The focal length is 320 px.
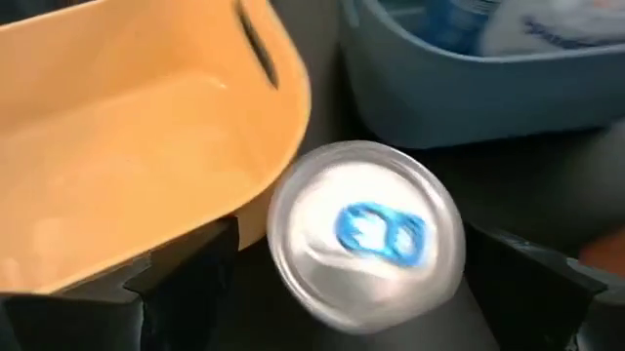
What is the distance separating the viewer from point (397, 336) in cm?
20.0

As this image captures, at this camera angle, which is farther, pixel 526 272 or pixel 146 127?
pixel 146 127

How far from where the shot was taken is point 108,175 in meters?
0.232

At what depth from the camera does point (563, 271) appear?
0.069 m

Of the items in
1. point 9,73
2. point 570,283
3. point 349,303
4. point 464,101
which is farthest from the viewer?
point 9,73

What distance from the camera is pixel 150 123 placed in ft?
0.821

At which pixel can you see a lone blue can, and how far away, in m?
(362, 232), 0.093 m

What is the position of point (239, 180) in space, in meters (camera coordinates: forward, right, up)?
(0.233, -0.057, -0.003)

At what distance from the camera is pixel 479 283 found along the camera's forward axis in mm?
97

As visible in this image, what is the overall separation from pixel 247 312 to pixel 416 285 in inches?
5.79

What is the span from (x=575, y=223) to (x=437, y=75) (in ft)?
0.591

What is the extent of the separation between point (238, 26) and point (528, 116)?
0.190 metres

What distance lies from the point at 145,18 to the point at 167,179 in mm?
113

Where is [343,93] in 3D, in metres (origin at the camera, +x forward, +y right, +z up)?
(0.271, 0.022, 0.071)

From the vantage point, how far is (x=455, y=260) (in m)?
0.091

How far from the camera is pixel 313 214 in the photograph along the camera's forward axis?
0.095 m

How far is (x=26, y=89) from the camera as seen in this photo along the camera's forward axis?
0.705 ft

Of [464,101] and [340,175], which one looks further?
[464,101]
